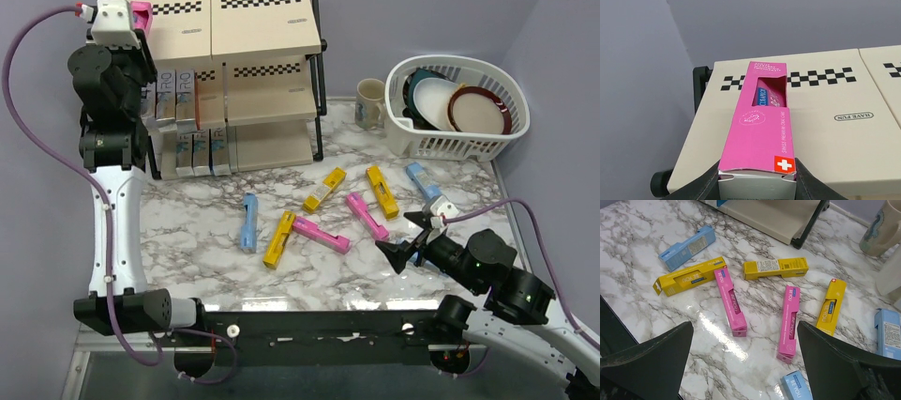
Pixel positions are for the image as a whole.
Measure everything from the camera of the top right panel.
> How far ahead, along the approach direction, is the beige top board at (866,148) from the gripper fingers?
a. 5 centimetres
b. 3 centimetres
a
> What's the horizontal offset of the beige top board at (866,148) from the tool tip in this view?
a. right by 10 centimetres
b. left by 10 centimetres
a
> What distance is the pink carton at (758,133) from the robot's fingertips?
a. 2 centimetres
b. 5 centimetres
a
